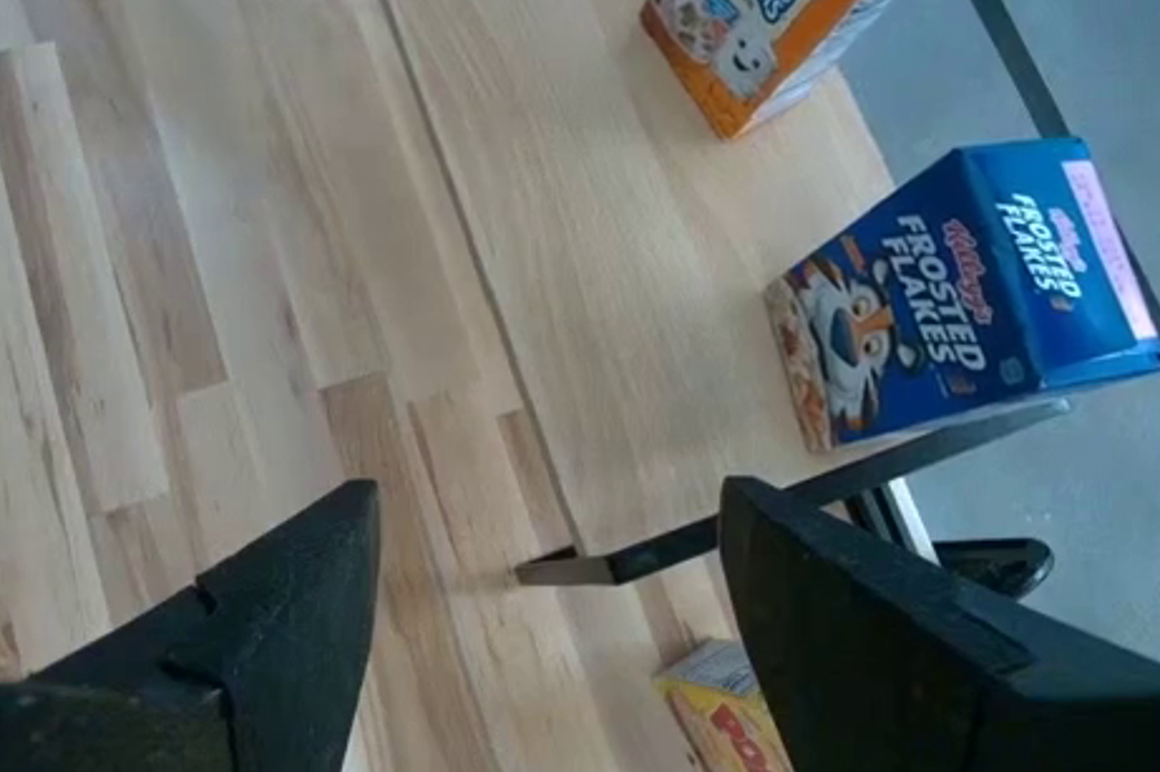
**Question:** Edge to edge, how wide is the small blue cardboard cereal box at 962,308?
[a] 1 centimetre [b] 7 centimetres [c] 4 centimetres [d] 2 centimetres
**Answer:** [b]

**Question:** What length does the small blue cardboard cereal box at 962,308 have?
[a] 12 centimetres [b] 56 centimetres [c] 26 centimetres [d] 118 centimetres
**Answer:** [a]

**Question:** Work out how far the yellow box at 705,685 is from the camera's viewpoint.
[a] 38 centimetres [b] 57 centimetres [c] 85 centimetres [d] 26 centimetres
**Answer:** [a]

